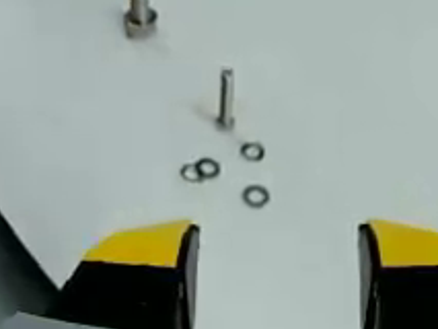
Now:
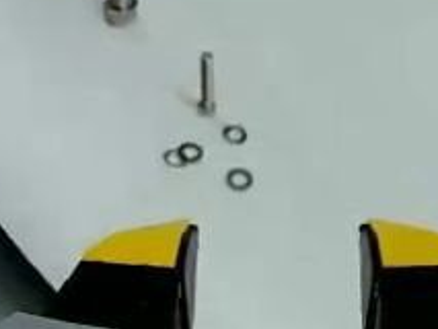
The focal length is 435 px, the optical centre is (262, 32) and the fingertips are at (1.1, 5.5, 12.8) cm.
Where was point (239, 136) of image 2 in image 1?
[257, 153]
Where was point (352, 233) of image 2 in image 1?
[352, 234]
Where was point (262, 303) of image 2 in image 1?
[269, 314]
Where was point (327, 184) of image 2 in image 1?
[337, 194]
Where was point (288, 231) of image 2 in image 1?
[300, 245]
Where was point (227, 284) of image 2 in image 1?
[236, 296]
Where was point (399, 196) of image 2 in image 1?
[404, 203]
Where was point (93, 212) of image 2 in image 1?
[104, 221]
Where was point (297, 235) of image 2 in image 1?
[308, 249]
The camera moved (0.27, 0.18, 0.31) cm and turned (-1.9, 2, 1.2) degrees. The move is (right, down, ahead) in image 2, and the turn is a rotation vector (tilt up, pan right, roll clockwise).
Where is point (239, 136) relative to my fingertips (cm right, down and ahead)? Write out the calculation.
Same point in image 1: (257, 153)
Lens distortion: small
With the camera's turn undone = (257, 153) rotated by (1.9, -2, -1.2) degrees = (244, 138)
Shift in x = 244 − 239 = 5 px, too small to triangulate
Estimated depth ≈ 33.3 cm
Right of the camera ≈ -1.8 cm
Down from the camera ≈ 8.2 cm
From the fingertips = (right, down, depth) − fingertips = (-1.8, 8.2, 33.3) − (1.1, 5.5, 12.8) = (-2.9, 2.7, 20.5) cm
Would the fingertips close on that exact spot? no
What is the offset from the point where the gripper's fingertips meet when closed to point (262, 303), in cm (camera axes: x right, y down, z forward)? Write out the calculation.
Same point in image 1: (269, 314)
Lens distortion: too large to triangulate
Estimated depth ≈ 22.8 cm
Right of the camera ≈ 0.0 cm
Down from the camera ≈ 16.5 cm
From the fingertips = (right, down, depth) − fingertips = (0.0, 16.5, 22.8) − (1.1, 5.5, 12.8) = (-1.1, 11.0, 10.0) cm
Would the fingertips close on that exact spot? no
